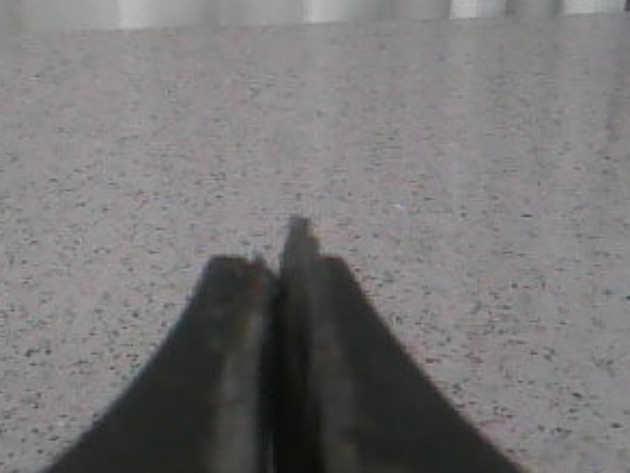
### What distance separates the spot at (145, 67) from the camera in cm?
67.0

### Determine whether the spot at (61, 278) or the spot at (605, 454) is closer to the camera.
spot at (605, 454)

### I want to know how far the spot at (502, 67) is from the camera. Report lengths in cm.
67.9

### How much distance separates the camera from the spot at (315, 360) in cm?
9.6

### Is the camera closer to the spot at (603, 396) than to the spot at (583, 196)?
Yes

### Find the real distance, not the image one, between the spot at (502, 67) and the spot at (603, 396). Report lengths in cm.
33.3

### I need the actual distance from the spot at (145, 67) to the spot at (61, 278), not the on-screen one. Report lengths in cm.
25.4

